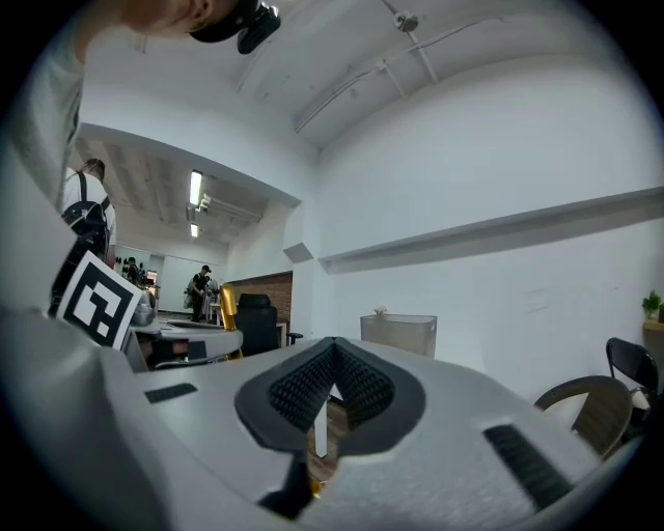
- camera depth of the bin at (399, 334): 0.62 m.
- depth reading for point (283, 228): 2.41 m.
- front-most of point (283, 179), point (200, 194): Point (283, 179).
